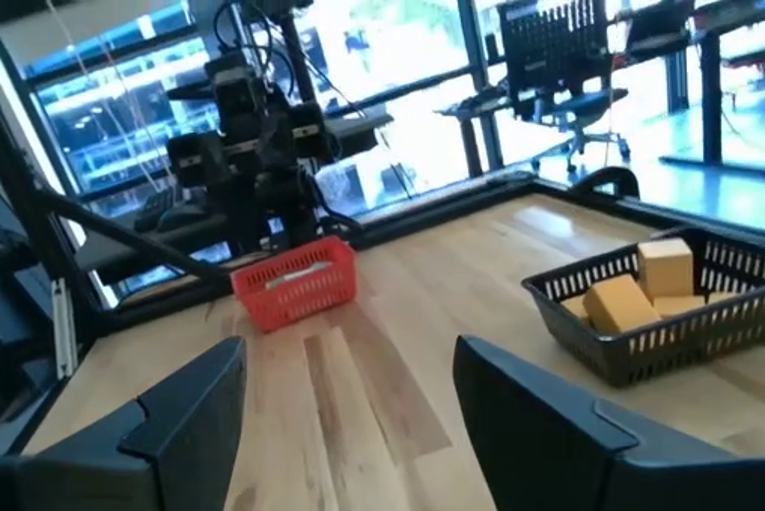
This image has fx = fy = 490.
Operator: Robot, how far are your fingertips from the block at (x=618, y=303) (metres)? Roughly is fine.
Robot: 0.32
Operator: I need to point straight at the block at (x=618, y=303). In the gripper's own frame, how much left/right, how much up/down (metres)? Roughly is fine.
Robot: right: 0.21, down: 0.09
